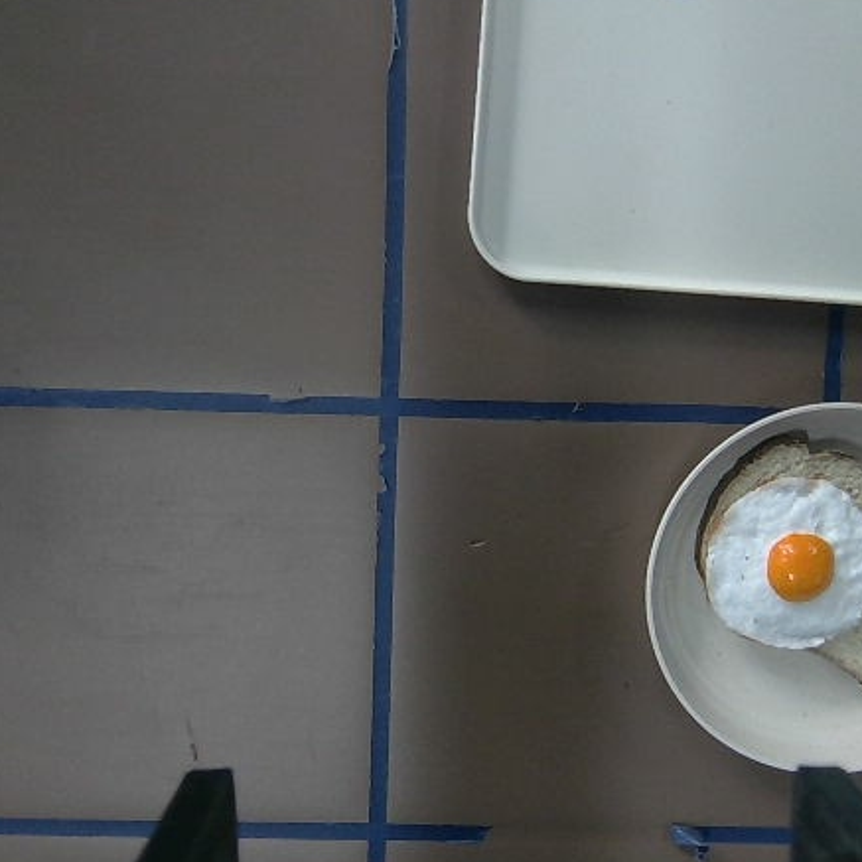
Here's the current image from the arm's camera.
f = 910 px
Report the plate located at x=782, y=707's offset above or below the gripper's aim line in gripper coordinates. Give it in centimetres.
down by 11.7 centimeters
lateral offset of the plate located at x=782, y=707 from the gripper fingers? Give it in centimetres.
right by 17.8 centimeters
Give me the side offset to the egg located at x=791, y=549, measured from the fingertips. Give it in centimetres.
right by 17.0 centimeters
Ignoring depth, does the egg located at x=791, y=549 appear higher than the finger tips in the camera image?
yes
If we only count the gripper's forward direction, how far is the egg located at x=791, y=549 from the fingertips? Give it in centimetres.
31.4 centimeters
